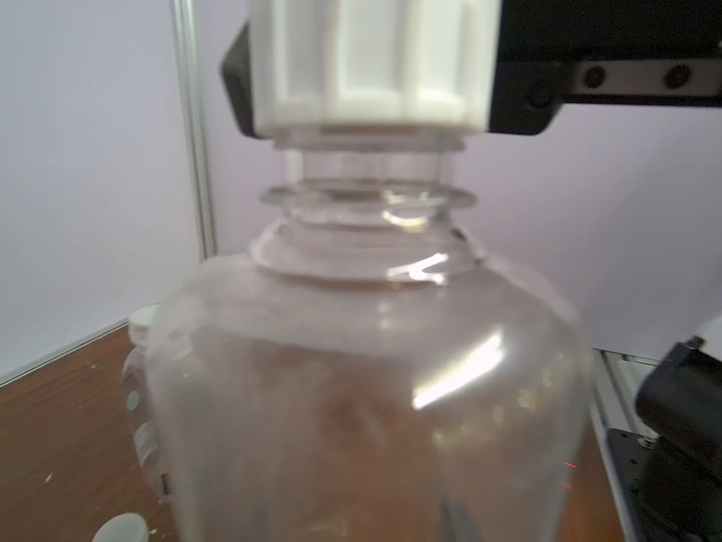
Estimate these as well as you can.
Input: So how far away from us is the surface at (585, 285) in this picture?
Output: From where the picture was taken, the surface at (585, 285) is about 56.9 cm away.
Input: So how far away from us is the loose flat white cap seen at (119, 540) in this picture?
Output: From where the picture was taken, the loose flat white cap seen at (119, 540) is about 27.7 cm away.
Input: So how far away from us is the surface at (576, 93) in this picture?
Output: From where the picture was taken, the surface at (576, 93) is about 11.4 cm away.
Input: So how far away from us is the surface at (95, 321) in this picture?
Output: From where the picture was taken, the surface at (95, 321) is about 56.9 cm away.
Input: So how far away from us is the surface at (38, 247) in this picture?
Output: From where the picture was taken, the surface at (38, 247) is about 48.3 cm away.
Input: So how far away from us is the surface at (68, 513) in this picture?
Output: From where the picture was taken, the surface at (68, 513) is about 29.8 cm away.
